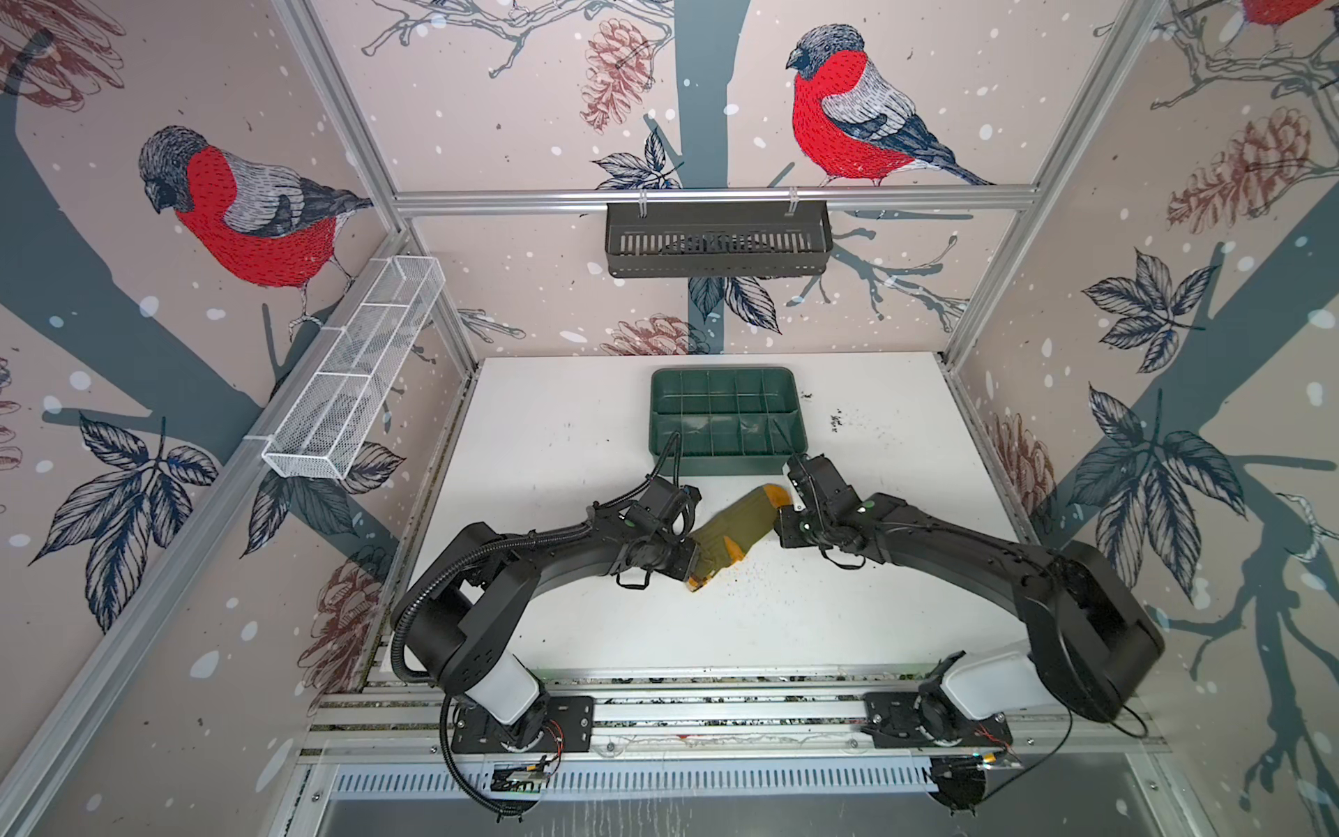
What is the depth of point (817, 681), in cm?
80.6
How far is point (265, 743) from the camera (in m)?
0.679
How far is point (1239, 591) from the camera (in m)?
0.608
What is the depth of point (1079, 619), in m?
0.436
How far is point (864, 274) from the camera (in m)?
1.103
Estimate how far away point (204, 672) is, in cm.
59.3
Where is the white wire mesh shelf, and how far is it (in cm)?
(347, 366), 78.7 cm
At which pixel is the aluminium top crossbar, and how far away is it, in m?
(408, 201), 0.938 m
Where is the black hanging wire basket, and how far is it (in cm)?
(645, 239), 95.2 cm
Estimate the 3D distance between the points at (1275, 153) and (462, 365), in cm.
138.4
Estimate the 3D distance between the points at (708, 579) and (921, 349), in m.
0.789
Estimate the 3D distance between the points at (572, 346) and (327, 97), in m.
0.624
